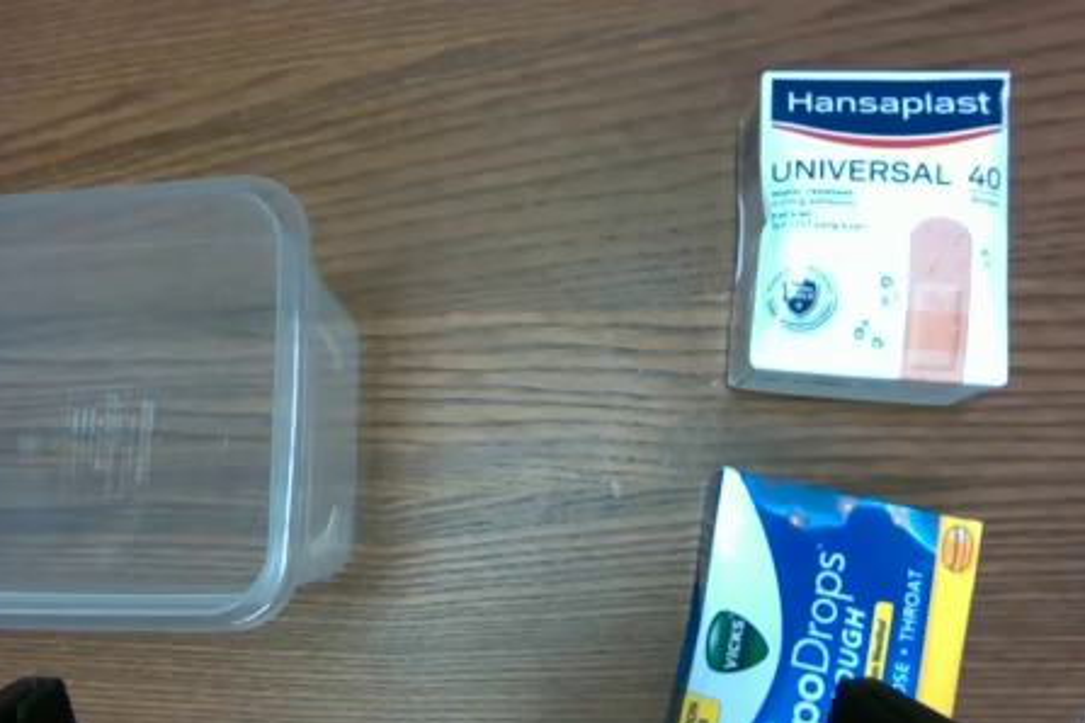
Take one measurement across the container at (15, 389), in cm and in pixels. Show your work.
True size ≈ 13.6 cm
Opposite edges: (12, 197), (12, 627)
Apparent size = 627 − 197 = 430 px
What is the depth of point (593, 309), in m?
0.309
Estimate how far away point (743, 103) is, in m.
0.310
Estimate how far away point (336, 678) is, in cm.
30.7
